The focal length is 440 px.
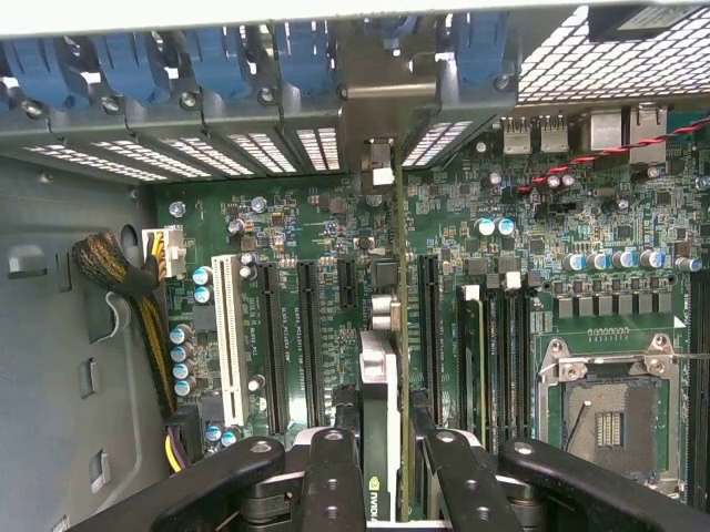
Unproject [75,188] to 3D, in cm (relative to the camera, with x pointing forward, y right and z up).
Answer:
(16.7, -10.7, 3.2)

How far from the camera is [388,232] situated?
0.736 ft

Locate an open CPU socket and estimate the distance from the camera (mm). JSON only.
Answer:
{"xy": [605, 405], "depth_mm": 231}

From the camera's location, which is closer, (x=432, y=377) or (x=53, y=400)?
(x=53, y=400)

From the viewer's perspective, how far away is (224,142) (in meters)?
0.138

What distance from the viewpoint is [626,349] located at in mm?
230

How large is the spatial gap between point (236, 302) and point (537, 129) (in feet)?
0.556

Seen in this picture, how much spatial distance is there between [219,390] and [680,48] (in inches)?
9.33

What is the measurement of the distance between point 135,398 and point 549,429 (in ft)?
0.693

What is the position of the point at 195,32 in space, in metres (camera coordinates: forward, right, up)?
(0.096, -0.035, 0.053)

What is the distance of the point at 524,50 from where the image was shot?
0.130 metres

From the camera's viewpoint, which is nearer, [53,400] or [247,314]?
[53,400]

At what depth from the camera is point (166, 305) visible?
0.225 m

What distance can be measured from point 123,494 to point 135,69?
177mm

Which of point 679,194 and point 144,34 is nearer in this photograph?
point 144,34

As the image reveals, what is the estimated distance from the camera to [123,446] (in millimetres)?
192

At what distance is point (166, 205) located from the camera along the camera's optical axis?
222 mm

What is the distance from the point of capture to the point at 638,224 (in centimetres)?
22.5

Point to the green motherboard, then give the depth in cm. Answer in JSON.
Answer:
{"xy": [300, 222], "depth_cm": 22.4}
